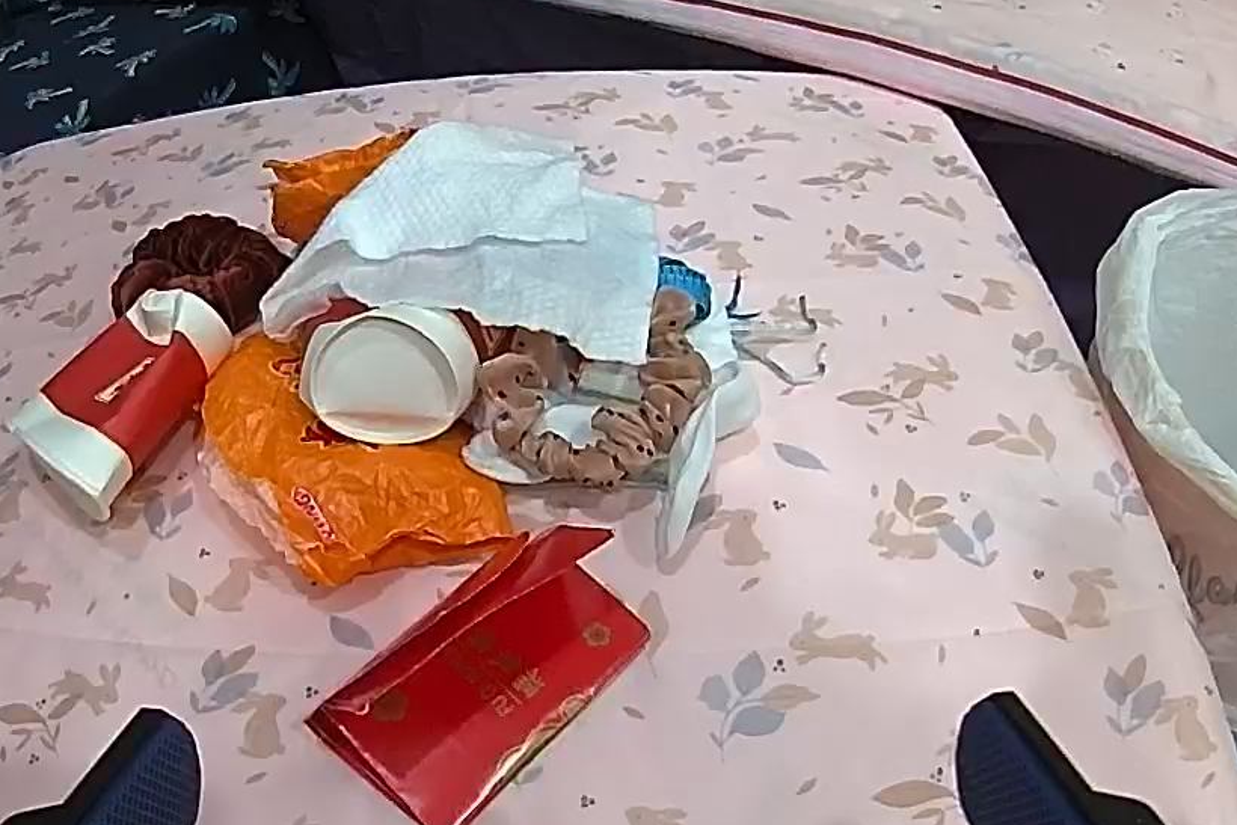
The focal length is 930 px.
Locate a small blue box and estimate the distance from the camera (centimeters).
This image doesn't seem to have a small blue box in it.
